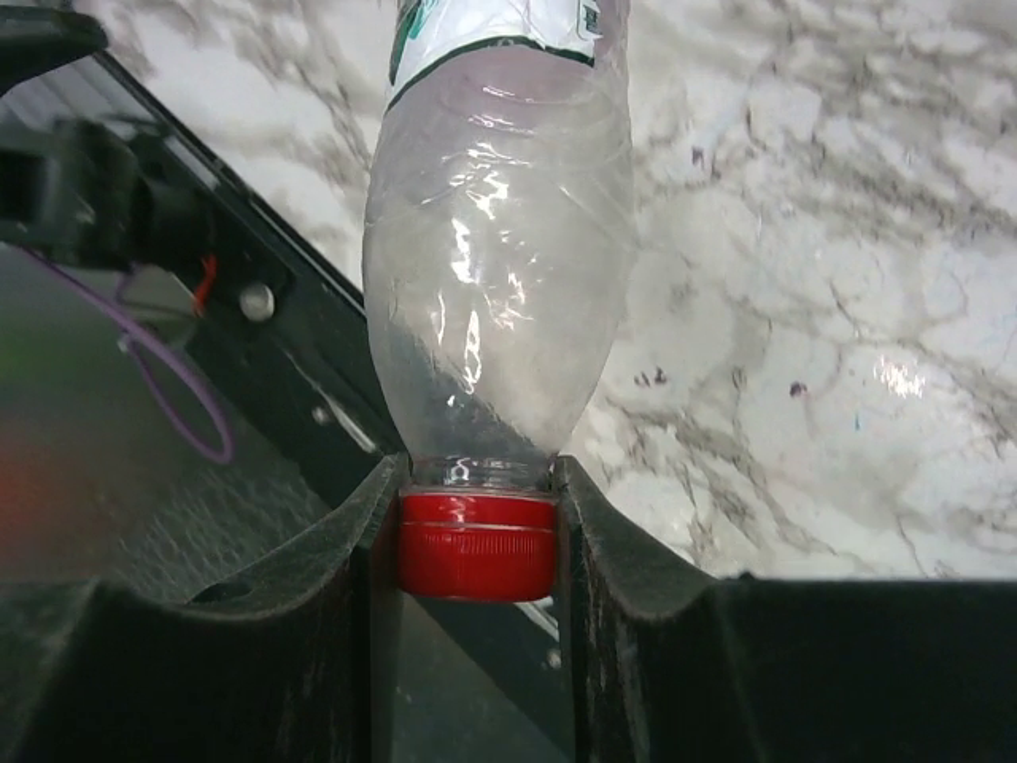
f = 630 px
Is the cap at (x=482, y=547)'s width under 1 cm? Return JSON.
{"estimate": false}
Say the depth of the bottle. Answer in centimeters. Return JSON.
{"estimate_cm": 11.8}
